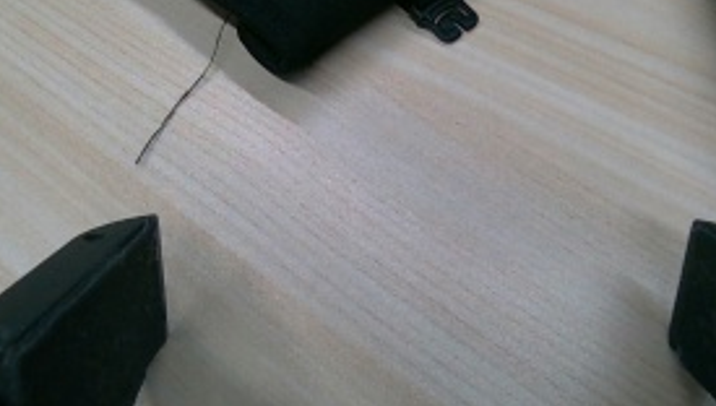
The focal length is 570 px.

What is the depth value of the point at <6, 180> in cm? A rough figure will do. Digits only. 11
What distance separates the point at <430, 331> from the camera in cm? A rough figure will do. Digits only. 10
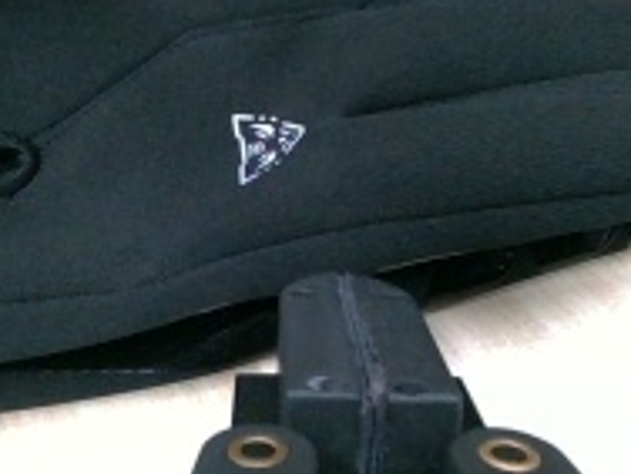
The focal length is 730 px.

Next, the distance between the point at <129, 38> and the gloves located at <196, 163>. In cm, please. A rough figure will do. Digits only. 4
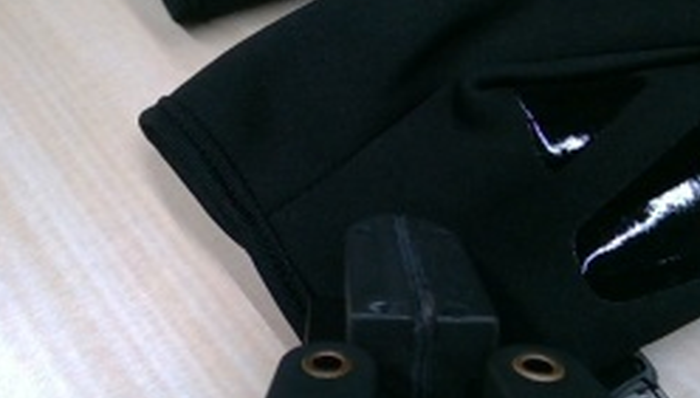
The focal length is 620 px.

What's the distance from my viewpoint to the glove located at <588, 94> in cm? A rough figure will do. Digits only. 10
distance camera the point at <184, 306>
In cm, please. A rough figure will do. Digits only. 12
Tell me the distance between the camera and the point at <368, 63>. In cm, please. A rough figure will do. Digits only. 11
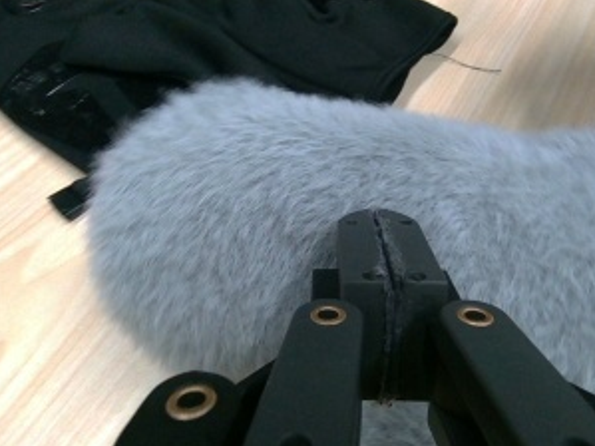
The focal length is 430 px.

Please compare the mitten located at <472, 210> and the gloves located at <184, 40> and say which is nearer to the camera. mitten
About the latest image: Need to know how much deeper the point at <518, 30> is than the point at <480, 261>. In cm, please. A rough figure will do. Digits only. 14
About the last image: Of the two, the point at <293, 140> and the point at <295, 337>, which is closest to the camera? point at <295, 337>
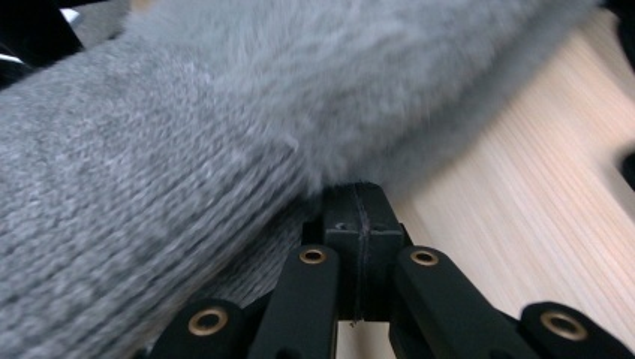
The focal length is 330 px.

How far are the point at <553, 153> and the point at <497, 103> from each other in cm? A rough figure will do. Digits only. 3
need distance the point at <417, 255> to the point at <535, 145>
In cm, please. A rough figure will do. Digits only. 8
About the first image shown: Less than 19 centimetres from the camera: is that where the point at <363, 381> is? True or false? True.
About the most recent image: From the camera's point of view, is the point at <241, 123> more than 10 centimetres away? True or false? False.
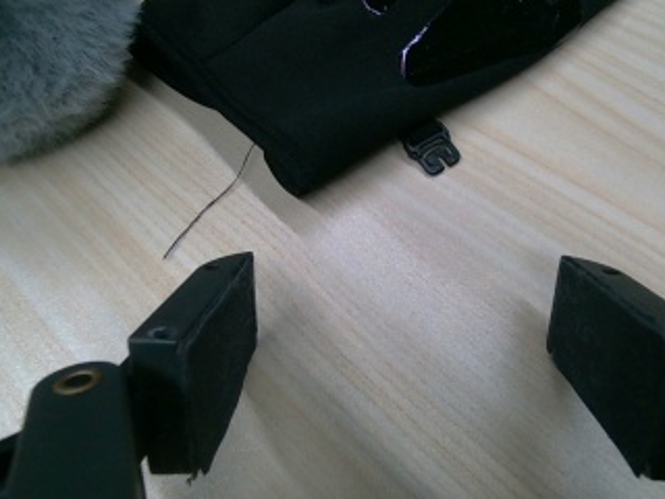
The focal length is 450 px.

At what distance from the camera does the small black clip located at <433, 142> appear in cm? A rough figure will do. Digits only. 13
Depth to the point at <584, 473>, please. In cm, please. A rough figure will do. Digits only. 9
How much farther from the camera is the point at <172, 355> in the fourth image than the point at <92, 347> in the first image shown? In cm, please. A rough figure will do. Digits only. 5
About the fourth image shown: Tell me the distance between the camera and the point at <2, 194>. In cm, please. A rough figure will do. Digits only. 19
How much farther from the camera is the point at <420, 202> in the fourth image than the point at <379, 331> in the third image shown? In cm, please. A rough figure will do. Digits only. 3
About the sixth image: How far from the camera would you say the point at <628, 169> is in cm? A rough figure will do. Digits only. 12
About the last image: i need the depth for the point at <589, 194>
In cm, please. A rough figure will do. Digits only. 12
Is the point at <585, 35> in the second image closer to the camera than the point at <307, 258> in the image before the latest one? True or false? False.
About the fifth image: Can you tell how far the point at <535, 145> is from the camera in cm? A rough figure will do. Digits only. 12
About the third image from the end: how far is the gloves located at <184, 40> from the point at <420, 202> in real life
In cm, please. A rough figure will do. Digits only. 16
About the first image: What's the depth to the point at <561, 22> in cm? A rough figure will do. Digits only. 13
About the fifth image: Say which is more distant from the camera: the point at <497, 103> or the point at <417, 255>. point at <497, 103>
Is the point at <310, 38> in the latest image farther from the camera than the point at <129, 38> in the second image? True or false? False.
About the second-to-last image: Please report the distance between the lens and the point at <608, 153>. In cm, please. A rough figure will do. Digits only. 12
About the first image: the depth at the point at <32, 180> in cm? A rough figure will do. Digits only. 11
